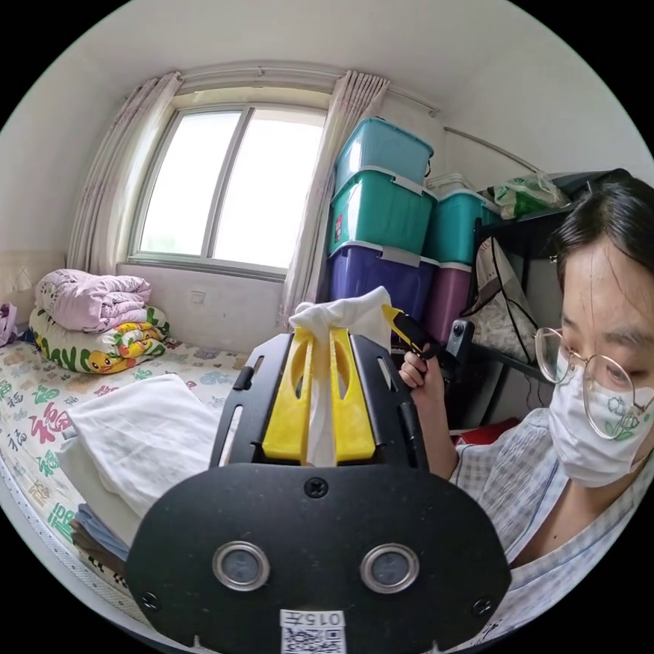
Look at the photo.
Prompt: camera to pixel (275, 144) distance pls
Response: 52.8 inches

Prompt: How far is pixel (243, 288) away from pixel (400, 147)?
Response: 51.1 inches

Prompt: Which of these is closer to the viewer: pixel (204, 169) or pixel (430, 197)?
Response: Pixel (430, 197)

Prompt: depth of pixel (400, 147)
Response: 29.5 inches

